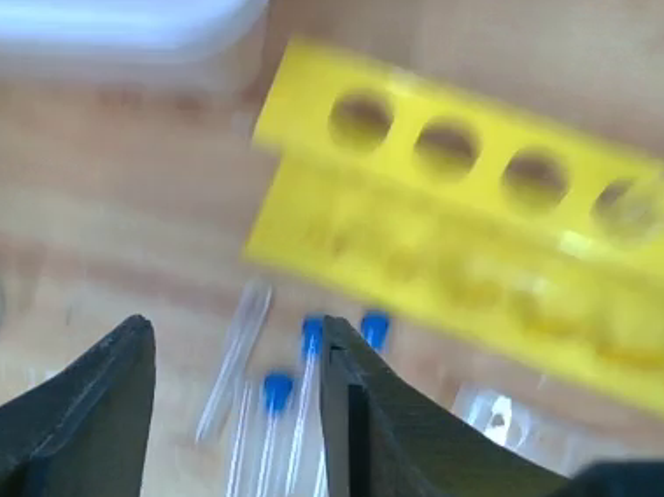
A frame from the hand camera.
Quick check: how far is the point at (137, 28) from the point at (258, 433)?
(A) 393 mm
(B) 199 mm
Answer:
(B) 199 mm
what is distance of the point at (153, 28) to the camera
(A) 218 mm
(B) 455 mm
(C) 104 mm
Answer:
(A) 218 mm
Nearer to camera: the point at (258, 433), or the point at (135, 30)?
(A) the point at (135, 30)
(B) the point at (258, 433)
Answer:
(A) the point at (135, 30)
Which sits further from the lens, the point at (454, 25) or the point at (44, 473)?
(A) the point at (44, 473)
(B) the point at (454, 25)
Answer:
(B) the point at (454, 25)
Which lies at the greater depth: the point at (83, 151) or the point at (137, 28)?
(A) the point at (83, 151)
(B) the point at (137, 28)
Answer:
(A) the point at (83, 151)
